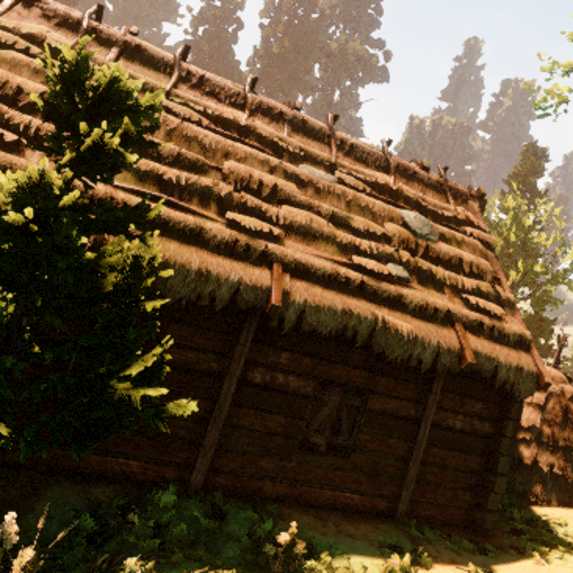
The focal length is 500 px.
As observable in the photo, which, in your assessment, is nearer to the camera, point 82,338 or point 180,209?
point 82,338

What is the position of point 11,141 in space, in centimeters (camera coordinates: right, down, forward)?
(-428, -236, 849)

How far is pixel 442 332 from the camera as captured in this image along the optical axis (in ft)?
32.2

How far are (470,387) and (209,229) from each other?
6.17 m

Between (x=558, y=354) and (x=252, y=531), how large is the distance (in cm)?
915

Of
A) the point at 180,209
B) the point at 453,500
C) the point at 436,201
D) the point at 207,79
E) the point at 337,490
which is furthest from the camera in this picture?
the point at 436,201

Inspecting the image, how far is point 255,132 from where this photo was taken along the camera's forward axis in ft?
37.1

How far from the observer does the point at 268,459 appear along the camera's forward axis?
370 inches

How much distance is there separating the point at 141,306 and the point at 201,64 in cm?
6393

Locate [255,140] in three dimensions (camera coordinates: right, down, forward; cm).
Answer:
(-66, -335, 1128)

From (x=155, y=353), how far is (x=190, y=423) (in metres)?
3.21

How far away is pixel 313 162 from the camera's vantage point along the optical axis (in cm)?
1174

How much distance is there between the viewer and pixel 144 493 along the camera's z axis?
28.9 ft

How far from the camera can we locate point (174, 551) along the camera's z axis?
799cm

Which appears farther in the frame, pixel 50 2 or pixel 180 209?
pixel 50 2

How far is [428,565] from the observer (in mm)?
8529

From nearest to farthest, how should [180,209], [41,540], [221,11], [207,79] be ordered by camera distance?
1. [41,540]
2. [180,209]
3. [207,79]
4. [221,11]

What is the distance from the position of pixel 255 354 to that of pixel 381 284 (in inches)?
106

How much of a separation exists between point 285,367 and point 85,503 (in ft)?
11.3

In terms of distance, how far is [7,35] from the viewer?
9650 millimetres

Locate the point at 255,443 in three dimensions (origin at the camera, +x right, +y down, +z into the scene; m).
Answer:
(-0.45, 2.65, 9.29)

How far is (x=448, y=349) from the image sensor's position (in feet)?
31.5

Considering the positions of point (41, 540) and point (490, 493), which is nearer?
point (41, 540)
